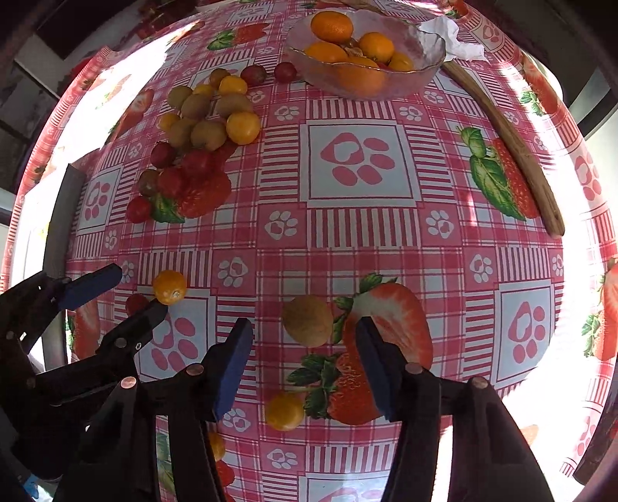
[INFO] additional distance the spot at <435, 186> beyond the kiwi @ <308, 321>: 2.1cm
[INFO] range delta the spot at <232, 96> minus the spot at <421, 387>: 7.7cm
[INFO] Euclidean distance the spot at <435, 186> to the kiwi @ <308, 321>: 11.5cm
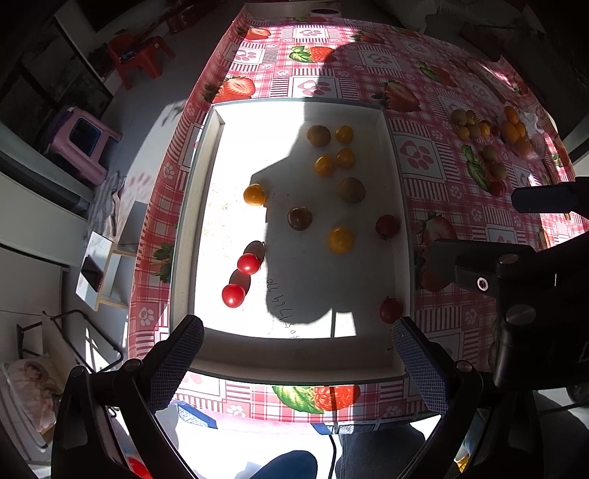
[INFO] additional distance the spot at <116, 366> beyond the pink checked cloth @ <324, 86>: 39.4cm
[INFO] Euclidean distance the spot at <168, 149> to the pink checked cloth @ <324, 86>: 23.5cm
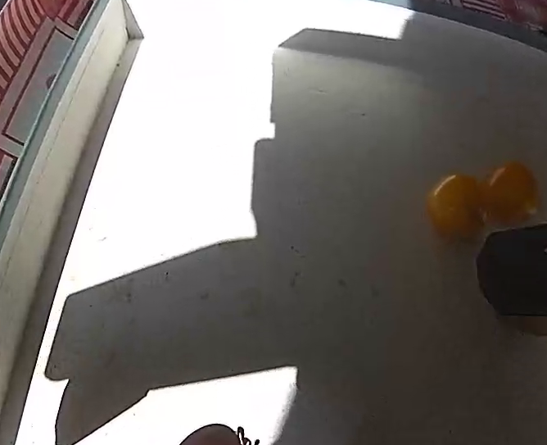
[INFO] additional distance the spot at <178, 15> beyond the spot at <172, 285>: 5.3cm
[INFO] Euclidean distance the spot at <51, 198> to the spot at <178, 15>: 10.1cm
